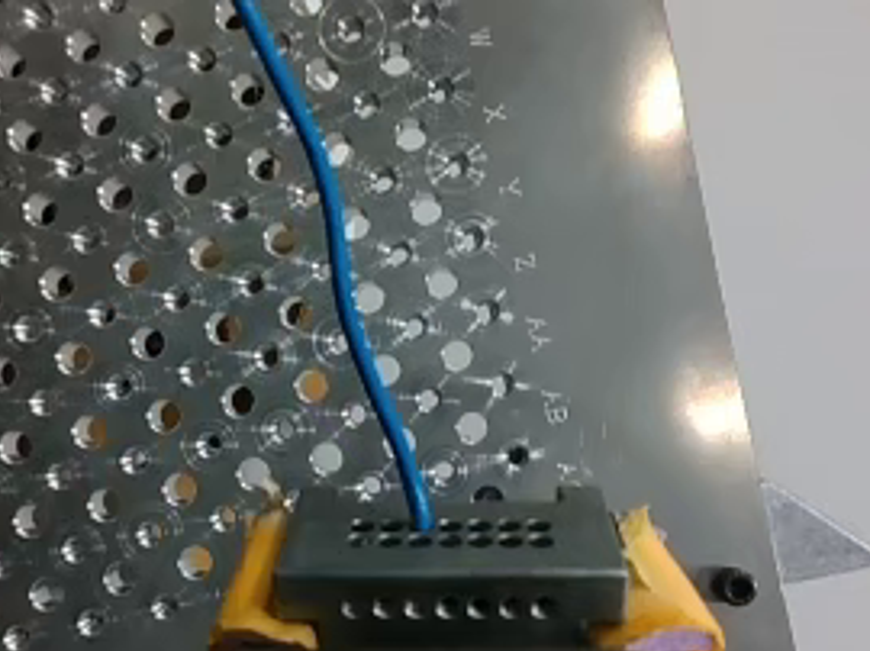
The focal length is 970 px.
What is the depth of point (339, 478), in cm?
25.9
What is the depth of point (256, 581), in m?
0.12
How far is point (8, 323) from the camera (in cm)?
25.8
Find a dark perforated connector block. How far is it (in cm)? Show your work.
Location: (507, 578)
Edge pixels: (278, 569), (623, 565)
Span in pixels = √((623 - 278)² + (569 - 565)²) = 345 px
Real span ≈ 3.9 cm
Depth = focal length · real span / span in pixels = 970 · 3.9 / 345 = 11.0 cm
